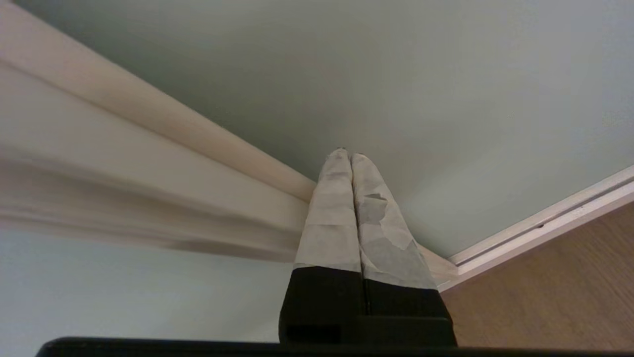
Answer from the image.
Please tell me the depth of the surface at [509, 261] as seen from the camera. (Unit: cm)

74.5

camera to the surface at [539, 310] distance pls
(Unit: cm)

69.6

In this image, is the surface at [564, 238] over 160 centimetres away from the camera? Answer yes or no.

no

From the camera, how far is the surface at [607, 182] in cm?

66.1

How much distance lies between the surface at [509, 261] and the surface at [564, 238], point to point in cm?

13.0

